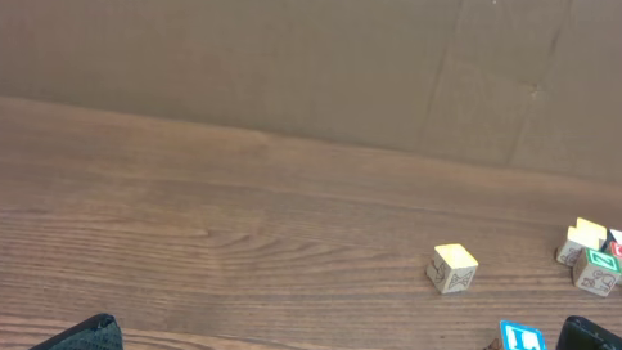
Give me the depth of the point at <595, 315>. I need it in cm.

36.1 centimeters

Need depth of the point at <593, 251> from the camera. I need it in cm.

39.1 centimeters

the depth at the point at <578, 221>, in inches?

17.2 inches

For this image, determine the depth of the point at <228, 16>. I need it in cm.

54.2 centimeters

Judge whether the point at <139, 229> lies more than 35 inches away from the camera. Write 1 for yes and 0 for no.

0

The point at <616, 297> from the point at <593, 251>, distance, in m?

0.051 meters

